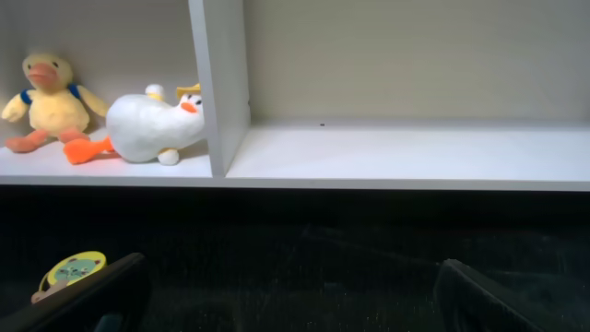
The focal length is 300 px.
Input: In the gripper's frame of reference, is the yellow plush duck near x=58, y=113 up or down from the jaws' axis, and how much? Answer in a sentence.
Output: The gripper should go 0.05 m down.
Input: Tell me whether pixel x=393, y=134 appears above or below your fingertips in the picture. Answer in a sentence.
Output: Pixel x=393, y=134 appears above the fingertips in the picture.
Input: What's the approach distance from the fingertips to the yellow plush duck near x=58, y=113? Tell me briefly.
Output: 0.30 m forward.
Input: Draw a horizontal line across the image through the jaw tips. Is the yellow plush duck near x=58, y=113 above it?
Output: Yes.
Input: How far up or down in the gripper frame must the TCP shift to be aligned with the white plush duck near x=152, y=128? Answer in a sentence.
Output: It's 0.04 m down in the gripper's frame.
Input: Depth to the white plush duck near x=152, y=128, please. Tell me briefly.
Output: 0.33 m.
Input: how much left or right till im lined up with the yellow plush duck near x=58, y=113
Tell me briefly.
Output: Close to 0.31 m left.
